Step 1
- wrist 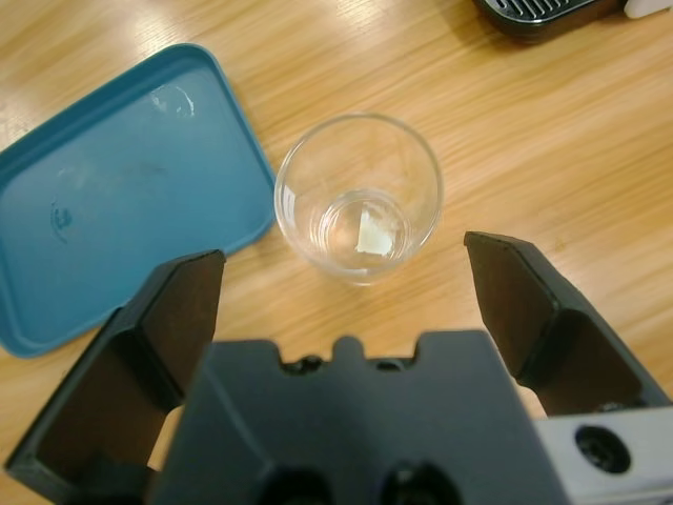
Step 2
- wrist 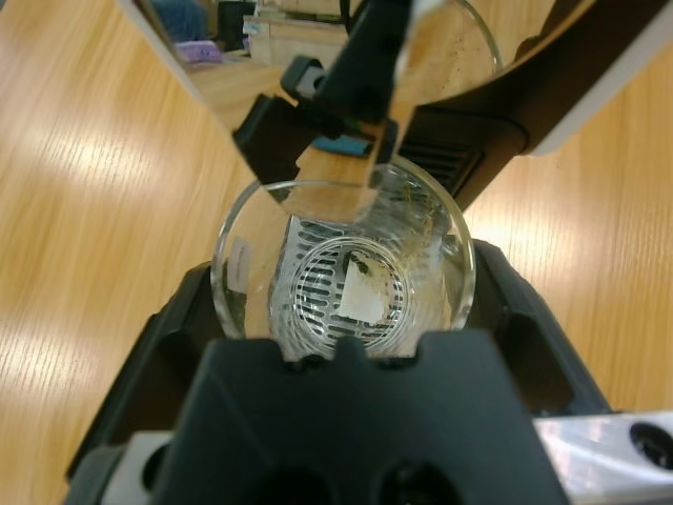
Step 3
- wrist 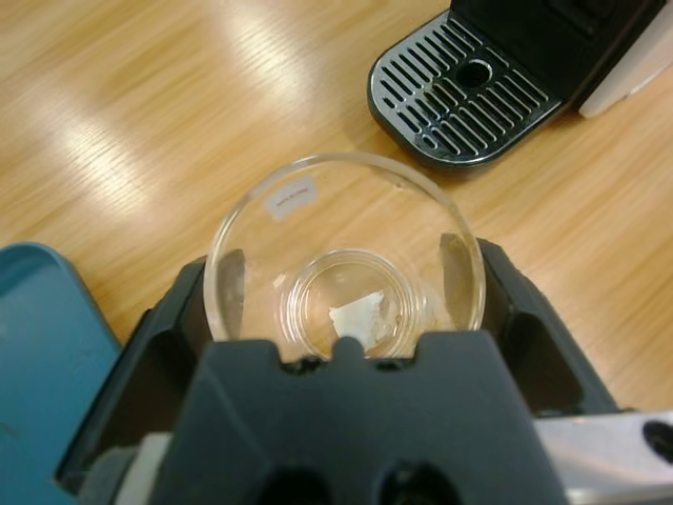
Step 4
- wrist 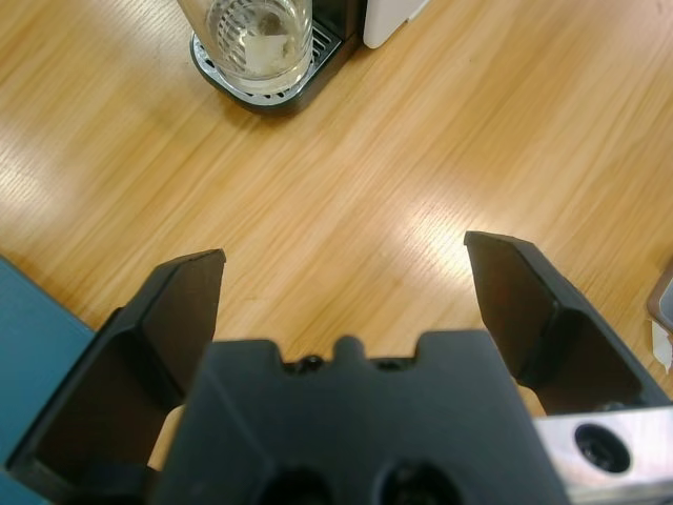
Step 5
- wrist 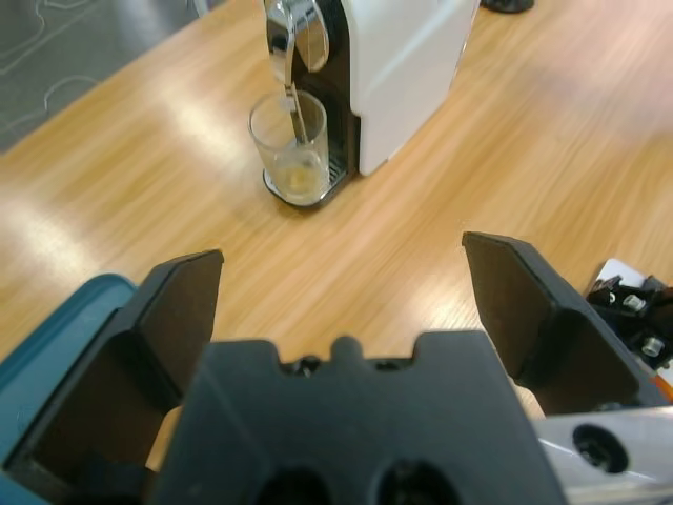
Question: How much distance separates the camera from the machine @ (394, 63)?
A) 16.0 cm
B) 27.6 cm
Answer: B

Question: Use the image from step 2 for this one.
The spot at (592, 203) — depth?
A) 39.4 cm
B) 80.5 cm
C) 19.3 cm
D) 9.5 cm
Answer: C

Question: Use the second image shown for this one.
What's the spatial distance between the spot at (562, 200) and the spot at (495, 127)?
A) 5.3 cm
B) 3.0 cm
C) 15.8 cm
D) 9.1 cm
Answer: C

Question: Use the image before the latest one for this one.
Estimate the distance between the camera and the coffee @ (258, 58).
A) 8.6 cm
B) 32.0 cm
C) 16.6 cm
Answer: C

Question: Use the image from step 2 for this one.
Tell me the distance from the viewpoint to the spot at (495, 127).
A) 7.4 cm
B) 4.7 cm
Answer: A

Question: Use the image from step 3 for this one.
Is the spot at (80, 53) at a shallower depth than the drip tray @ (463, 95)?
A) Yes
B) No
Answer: B

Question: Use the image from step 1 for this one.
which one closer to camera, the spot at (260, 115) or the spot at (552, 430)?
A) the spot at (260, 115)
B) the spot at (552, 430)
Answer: B

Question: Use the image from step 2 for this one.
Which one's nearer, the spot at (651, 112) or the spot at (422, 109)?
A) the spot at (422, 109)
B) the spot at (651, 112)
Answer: A

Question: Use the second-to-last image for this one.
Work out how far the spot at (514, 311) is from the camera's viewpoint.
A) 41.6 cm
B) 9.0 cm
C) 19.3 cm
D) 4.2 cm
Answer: B

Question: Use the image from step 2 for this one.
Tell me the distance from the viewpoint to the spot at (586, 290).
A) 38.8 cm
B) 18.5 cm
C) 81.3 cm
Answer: B

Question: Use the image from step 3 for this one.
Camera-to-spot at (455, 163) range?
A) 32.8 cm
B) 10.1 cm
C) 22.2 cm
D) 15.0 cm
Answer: D

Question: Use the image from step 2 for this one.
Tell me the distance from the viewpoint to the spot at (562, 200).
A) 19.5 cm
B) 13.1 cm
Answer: A

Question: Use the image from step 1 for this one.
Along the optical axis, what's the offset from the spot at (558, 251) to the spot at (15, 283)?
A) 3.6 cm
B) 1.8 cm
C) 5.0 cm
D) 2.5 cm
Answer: A

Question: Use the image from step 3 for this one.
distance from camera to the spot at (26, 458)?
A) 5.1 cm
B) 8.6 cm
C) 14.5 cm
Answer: C

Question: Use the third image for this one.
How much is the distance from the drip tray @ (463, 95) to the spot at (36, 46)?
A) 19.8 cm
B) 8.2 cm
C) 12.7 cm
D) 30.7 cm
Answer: D

